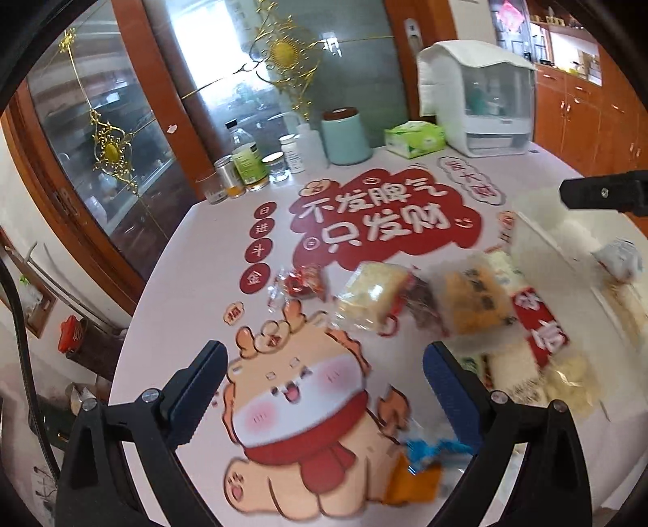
Find the depth of pixel column 227, row 80. Round it.
0.47 m
How far apart, point to point, are pixel column 227, row 80 and pixel column 408, row 339? Round it.
0.71 m
Check if pixel column 439, row 182 is closer to camera than pixel column 246, row 202. (yes/no)
yes
What's the as-the-crow-flies distance from pixel column 439, row 182 to pixel column 208, row 386? Round it.
0.51 m
What's the depth to pixel column 182, row 454? Round it.
0.21 m
